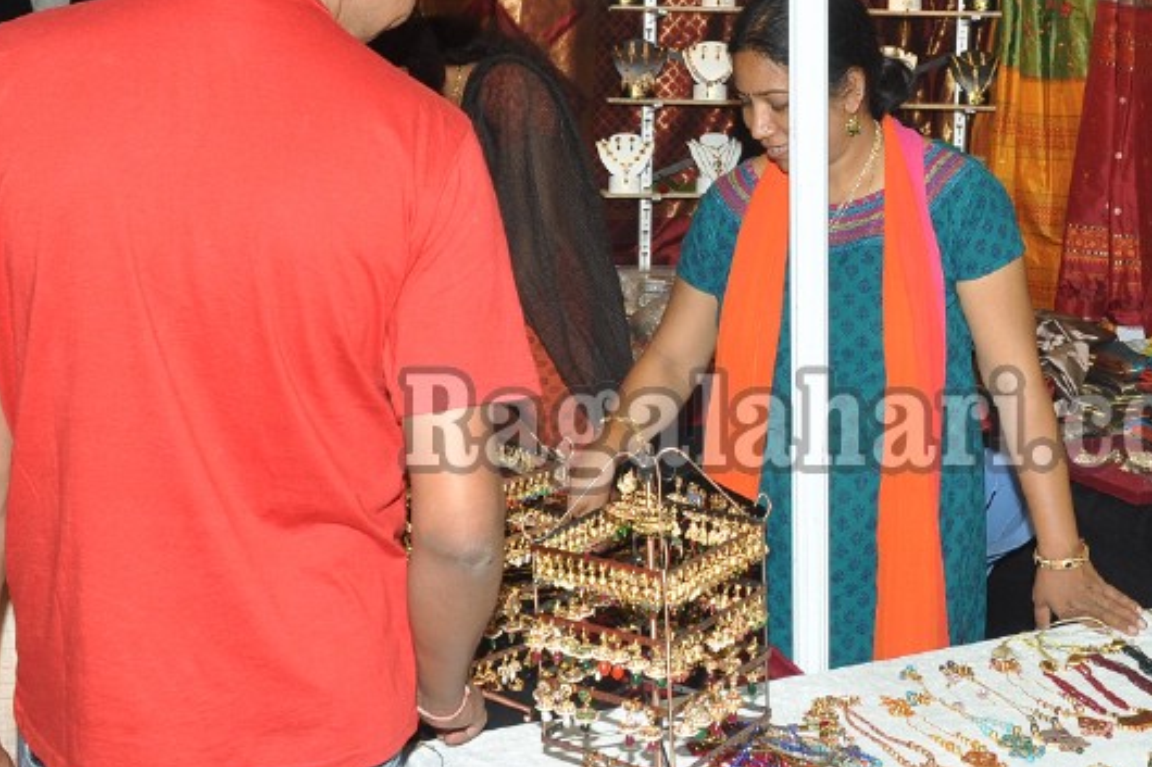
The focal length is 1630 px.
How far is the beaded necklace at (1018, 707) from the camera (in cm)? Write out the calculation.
Endpoints: (953, 665), (1080, 750)
Actual span ≈ 16.4 cm
Span in the image = √((1080 − 953)² + (750 − 665)²) = 153 px
Distance from the camera = focal length × actual span / span in the image = 1630 × 16.4 / 153 = 174.7 cm
